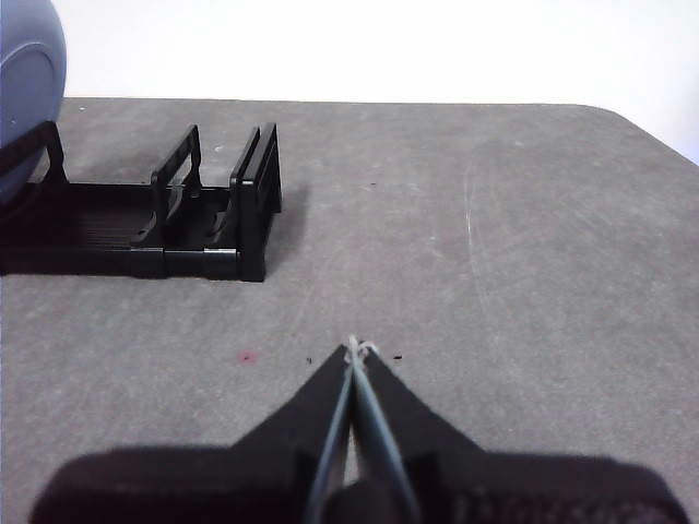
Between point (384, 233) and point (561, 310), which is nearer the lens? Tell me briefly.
Between point (384, 233) and point (561, 310), the nearer to the camera turns out to be point (561, 310).

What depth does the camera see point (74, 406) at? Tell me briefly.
In this image, the depth of point (74, 406) is roughly 257mm.

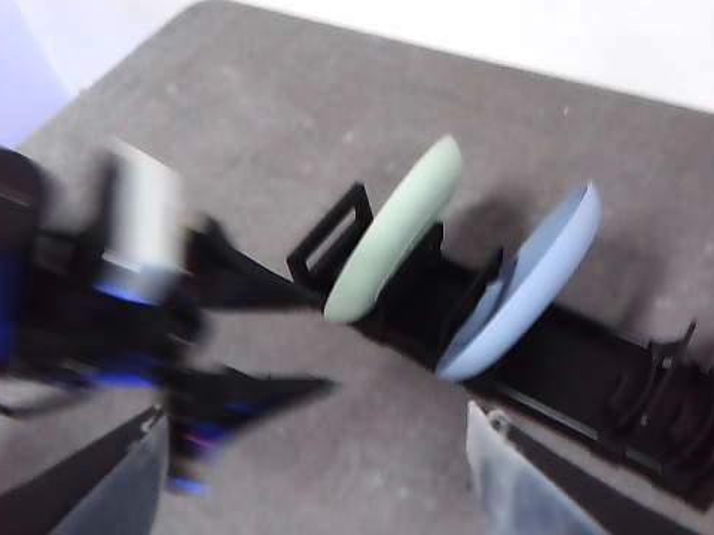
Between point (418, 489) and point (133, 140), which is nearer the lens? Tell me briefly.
Between point (418, 489) and point (133, 140), the nearer to the camera turns out to be point (418, 489).

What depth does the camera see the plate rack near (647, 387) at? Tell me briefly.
In this image, the depth of the plate rack near (647, 387) is roughly 566mm.

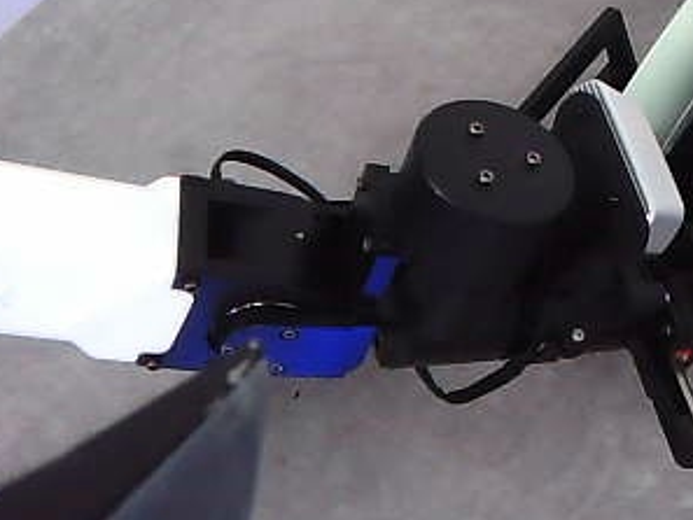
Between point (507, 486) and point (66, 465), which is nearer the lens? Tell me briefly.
Between point (507, 486) and point (66, 465), the nearer to the camera turns out to be point (66, 465).

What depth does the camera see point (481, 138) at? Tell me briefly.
In this image, the depth of point (481, 138) is roughly 388mm.

